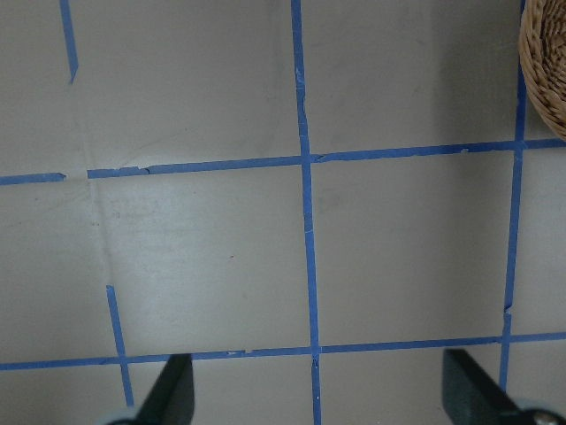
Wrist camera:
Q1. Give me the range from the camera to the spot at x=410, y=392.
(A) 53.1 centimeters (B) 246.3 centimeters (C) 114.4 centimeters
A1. A

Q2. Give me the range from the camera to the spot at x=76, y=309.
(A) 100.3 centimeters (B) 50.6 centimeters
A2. B

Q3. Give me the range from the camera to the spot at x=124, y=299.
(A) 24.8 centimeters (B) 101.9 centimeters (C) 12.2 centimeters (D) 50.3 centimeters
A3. D

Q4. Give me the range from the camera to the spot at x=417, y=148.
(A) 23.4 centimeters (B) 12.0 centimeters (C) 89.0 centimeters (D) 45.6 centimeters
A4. D

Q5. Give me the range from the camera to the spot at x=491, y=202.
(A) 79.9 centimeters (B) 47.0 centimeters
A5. B

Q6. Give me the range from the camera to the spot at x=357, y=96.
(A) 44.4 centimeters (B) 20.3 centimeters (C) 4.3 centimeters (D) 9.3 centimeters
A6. A

